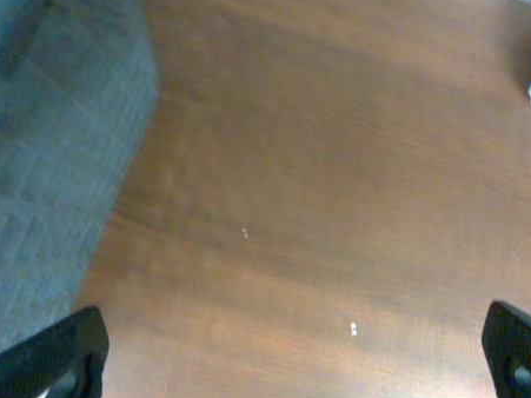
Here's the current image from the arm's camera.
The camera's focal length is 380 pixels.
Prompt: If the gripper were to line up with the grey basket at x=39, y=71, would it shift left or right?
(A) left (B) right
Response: A

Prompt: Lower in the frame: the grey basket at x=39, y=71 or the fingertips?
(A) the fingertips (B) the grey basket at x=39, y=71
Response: A

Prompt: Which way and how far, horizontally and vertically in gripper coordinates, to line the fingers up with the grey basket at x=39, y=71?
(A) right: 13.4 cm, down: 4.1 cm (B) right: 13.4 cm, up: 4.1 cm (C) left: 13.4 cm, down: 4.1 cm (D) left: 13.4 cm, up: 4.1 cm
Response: D

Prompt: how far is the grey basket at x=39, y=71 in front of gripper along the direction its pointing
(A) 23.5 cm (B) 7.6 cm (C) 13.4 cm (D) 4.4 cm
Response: C

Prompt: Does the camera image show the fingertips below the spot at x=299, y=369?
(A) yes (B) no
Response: B

